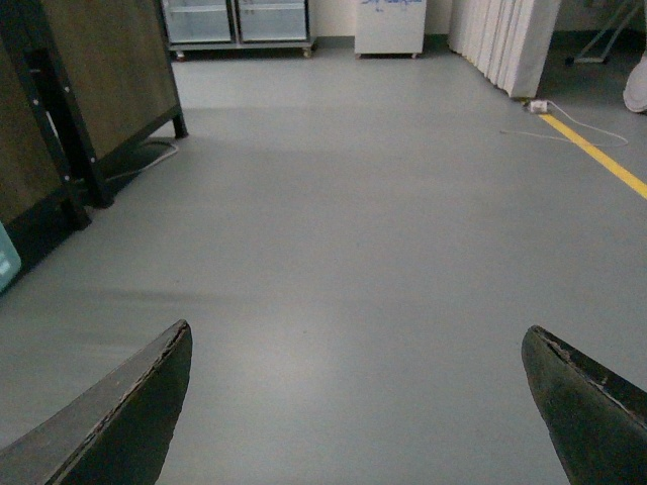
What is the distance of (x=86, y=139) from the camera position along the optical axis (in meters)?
1.140

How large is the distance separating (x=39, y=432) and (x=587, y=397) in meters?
0.098

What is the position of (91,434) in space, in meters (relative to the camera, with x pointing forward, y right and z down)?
(0.063, -0.037, 0.030)

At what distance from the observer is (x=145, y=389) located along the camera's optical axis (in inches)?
3.00

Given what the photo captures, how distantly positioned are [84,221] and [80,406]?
1315 mm

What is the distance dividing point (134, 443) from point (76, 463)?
0.051 feet

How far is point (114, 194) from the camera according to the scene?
1.382 metres

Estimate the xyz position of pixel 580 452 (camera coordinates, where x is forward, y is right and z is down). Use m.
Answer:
(0.080, 0.052, 0.041)

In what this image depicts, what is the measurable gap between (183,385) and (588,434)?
3.39 inches

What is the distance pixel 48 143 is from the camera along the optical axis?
3.419ft

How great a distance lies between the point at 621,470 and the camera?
0.233 feet

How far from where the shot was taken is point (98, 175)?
3.973 feet

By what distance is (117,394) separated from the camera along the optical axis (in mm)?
72

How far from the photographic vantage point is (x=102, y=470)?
66 millimetres

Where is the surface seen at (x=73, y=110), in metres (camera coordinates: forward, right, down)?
(1.085, -0.682, -0.373)

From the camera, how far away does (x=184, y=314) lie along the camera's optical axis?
0.887 metres

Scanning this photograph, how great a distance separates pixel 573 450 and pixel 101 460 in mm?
90

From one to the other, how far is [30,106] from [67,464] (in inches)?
47.95
